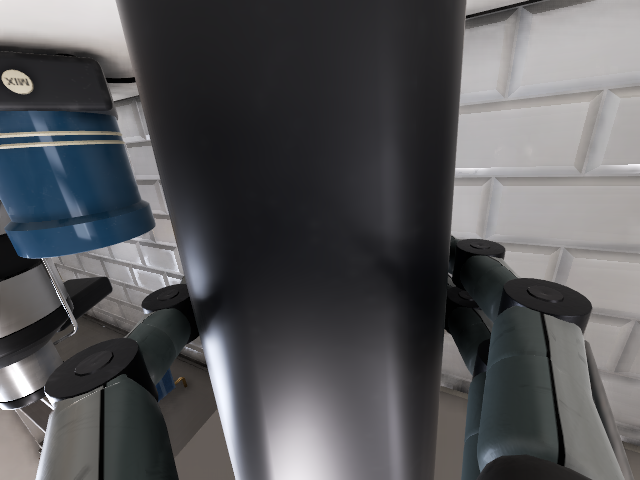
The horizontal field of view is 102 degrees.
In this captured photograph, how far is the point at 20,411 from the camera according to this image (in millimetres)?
1098

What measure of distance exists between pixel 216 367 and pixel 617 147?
374mm

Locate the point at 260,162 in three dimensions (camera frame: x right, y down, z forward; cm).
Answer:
(-1.5, -1.9, 6.4)

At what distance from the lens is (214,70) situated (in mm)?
58

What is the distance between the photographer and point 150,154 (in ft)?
1.758

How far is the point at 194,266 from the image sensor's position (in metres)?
0.080

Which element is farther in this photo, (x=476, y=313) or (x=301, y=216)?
(x=476, y=313)

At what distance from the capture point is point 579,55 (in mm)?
235

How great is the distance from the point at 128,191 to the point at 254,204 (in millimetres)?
364

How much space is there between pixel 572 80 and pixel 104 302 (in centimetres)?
124.4

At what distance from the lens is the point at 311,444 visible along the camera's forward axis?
0.101 metres

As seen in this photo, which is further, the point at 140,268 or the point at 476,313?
the point at 140,268

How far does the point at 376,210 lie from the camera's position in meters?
0.068

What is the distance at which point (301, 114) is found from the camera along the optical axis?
6.0 cm

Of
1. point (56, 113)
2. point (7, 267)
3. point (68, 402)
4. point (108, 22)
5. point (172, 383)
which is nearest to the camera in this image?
point (68, 402)

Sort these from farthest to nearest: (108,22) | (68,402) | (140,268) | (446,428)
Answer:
(140,268), (446,428), (108,22), (68,402)

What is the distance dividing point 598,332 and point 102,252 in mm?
1088

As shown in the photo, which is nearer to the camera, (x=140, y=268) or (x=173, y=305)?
(x=173, y=305)

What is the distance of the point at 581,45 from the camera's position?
0.763ft

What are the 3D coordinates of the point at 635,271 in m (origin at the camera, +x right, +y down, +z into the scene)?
(0.325, 0.032, 0.270)

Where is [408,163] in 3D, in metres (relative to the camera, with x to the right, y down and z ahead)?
(0.022, -0.019, 0.065)

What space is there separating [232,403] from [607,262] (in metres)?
0.383

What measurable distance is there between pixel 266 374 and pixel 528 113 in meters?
0.335
